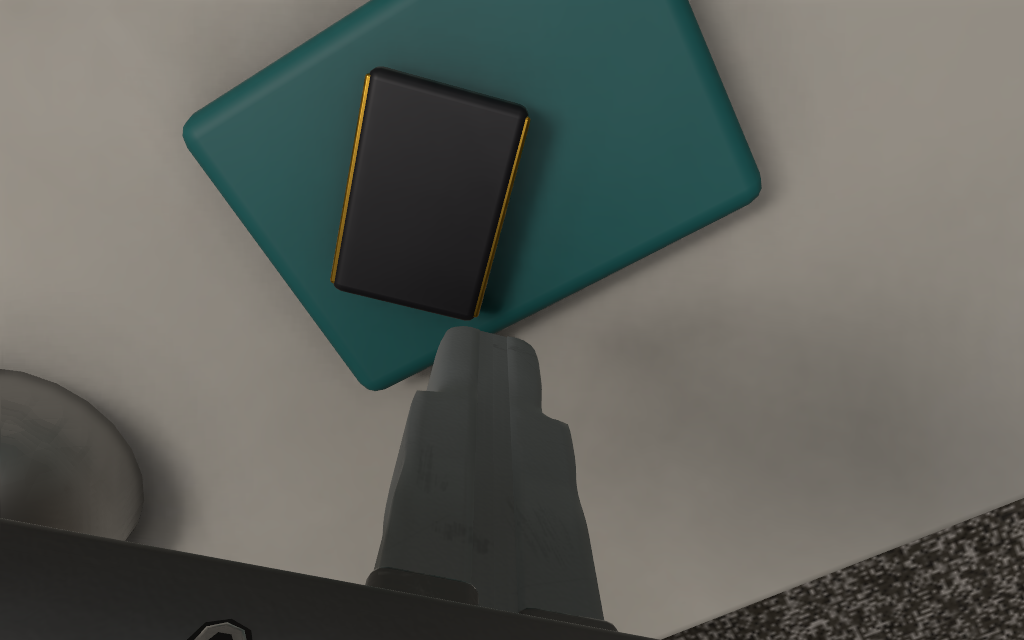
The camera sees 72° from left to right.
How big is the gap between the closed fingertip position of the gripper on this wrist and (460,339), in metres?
0.015

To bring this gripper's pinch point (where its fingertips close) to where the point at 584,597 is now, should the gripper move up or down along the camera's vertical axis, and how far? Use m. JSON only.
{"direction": "down", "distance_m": 0.023}

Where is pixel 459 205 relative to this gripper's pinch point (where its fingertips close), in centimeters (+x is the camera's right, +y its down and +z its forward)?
(-0.7, -4.2, 3.6)

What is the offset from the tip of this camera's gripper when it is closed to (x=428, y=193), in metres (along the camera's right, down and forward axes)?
(-0.015, -0.045, 0.035)

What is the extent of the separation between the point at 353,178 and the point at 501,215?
0.040 m

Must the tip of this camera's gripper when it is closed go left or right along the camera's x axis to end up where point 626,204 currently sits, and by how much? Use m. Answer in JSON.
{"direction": "right", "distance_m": 0.039}

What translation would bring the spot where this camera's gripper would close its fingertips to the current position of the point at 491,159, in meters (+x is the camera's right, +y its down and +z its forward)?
(0.001, -0.053, 0.031)

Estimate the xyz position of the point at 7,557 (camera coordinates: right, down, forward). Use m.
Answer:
(-0.040, 0.019, 0.056)

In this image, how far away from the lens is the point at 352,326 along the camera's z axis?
0.712ft

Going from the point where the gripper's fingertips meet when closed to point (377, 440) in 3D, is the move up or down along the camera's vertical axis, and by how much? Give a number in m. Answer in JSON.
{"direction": "down", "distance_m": 0.033}

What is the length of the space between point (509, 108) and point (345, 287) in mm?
67

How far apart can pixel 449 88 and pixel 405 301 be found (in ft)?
0.194

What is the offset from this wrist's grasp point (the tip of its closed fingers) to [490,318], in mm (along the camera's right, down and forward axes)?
(0, -12, 64)

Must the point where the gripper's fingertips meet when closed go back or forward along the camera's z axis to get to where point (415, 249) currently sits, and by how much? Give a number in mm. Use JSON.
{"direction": "forward", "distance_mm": 41}

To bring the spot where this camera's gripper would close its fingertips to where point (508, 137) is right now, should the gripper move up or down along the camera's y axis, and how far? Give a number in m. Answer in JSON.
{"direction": "up", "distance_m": 0.058}

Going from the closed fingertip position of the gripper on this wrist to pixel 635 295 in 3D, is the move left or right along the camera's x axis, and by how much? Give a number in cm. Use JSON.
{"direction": "right", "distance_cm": 4.8}

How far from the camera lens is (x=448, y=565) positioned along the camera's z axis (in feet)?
0.277

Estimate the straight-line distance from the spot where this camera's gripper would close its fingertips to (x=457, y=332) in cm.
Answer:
1.4

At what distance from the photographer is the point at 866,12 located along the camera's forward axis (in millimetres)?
201

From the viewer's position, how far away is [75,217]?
225mm
